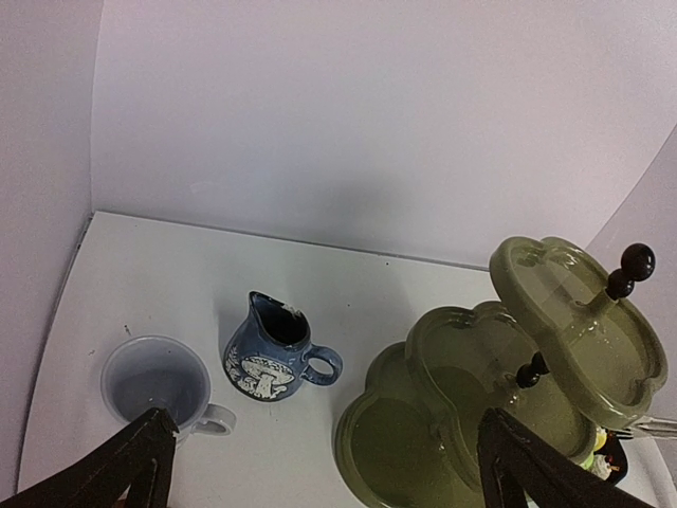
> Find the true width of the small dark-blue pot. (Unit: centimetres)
11.7
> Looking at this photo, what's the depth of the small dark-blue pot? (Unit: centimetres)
32.8
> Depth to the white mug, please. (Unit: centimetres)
28.0
